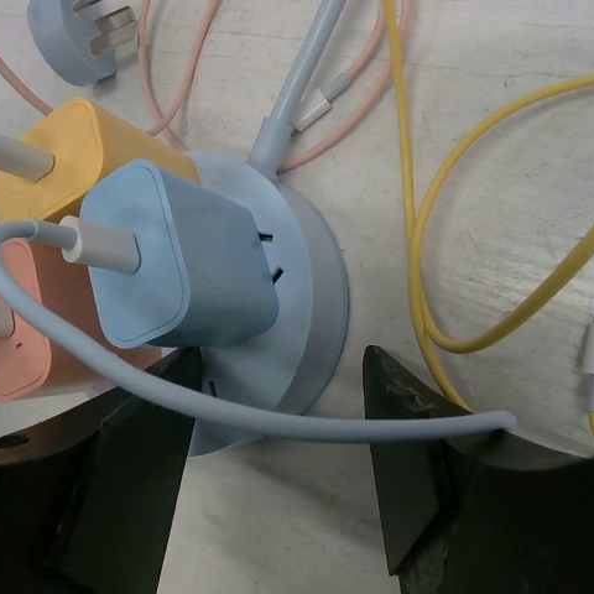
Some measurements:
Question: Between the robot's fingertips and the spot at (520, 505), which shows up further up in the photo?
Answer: The robot's fingertips are further up in the photo.

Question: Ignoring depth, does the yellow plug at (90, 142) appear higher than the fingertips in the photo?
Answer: Yes.

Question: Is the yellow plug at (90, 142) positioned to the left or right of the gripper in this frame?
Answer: It's left for the yellow plug at (90, 142).

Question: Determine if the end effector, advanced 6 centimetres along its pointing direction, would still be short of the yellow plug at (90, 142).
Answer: no

